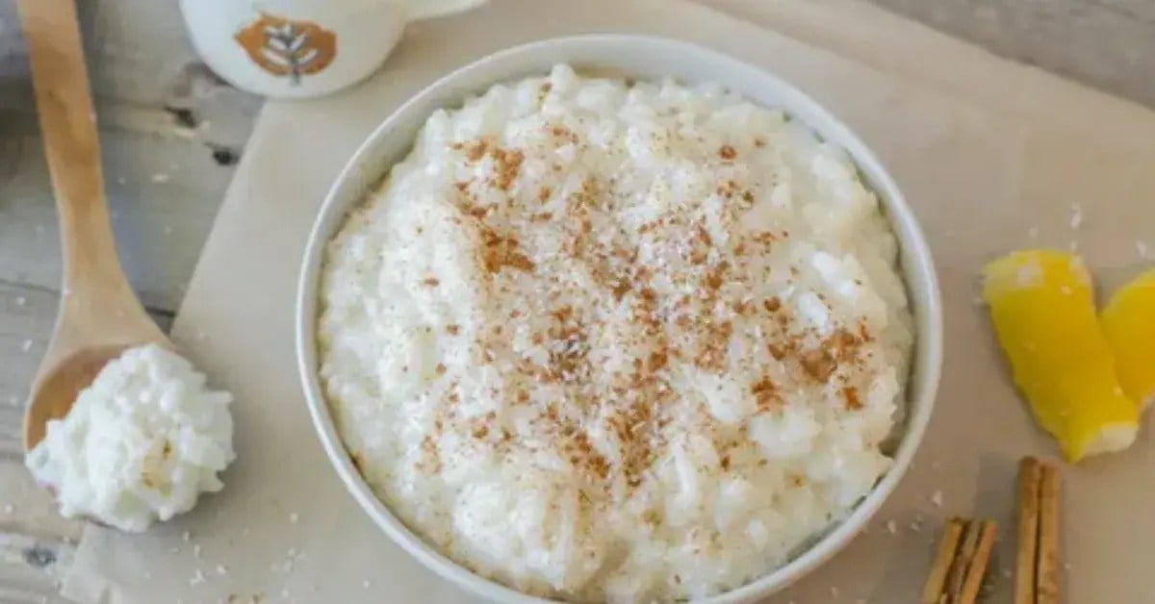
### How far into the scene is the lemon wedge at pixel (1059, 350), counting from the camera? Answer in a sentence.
It's roughly 46.3 cm from the lens.

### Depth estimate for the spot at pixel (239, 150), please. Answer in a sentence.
I'd say 50.3 cm.

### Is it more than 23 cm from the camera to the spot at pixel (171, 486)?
Yep.

